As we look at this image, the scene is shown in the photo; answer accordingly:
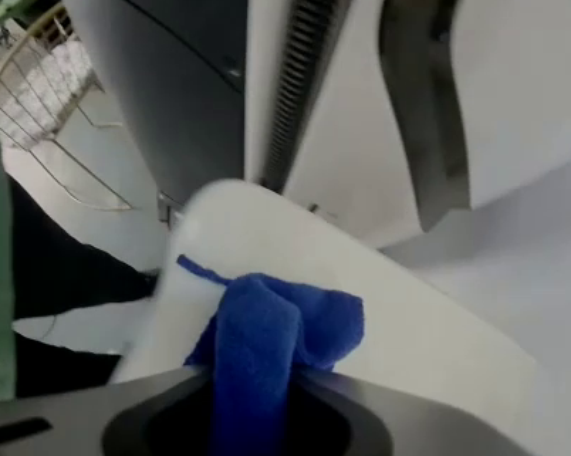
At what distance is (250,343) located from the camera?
81 millimetres

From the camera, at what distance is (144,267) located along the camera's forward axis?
31.28 inches

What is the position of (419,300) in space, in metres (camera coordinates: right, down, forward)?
(0.098, 0.049, 0.140)

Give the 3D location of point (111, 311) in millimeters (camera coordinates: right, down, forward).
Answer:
(-759, 356, 707)

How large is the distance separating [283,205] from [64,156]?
143.7 cm

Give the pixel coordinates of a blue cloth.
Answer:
(273, 321)

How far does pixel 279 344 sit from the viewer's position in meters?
0.08

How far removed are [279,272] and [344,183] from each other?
19.5 centimetres

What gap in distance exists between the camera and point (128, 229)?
0.81 metres

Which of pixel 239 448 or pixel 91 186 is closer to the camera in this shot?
pixel 239 448

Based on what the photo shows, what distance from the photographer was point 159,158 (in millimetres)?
413

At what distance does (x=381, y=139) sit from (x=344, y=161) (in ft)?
0.16

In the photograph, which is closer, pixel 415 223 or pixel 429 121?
pixel 429 121

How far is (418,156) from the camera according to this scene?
205mm

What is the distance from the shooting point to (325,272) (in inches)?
5.03

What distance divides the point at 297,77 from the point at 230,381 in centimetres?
22.0

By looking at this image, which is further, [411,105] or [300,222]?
[411,105]

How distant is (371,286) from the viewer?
0.13 metres
